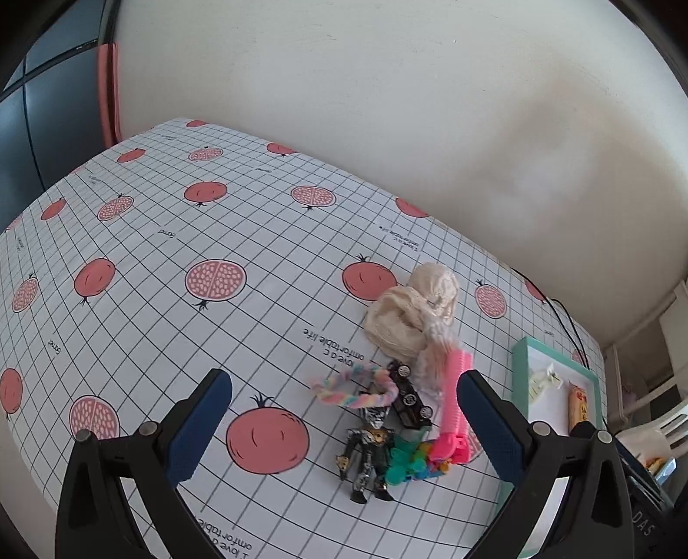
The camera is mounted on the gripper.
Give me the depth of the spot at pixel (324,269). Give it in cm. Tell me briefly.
Seen from the camera, the spot at pixel (324,269) lies at a depth of 32.1 centimeters.
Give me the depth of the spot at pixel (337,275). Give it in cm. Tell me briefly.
Seen from the camera, the spot at pixel (337,275) lies at a depth of 32.0 centimeters.
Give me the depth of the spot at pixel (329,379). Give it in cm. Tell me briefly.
Seen from the camera, the spot at pixel (329,379) lies at a depth of 23.7 centimeters.
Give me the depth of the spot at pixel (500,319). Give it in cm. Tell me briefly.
Seen from the camera, the spot at pixel (500,319) lies at a depth of 34.5 centimeters.
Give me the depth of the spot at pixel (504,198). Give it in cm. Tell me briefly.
Seen from the camera, the spot at pixel (504,198) lies at a depth of 43.4 centimeters.
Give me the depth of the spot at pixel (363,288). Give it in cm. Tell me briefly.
Seen from the camera, the spot at pixel (363,288) lies at a depth of 31.7 centimeters.
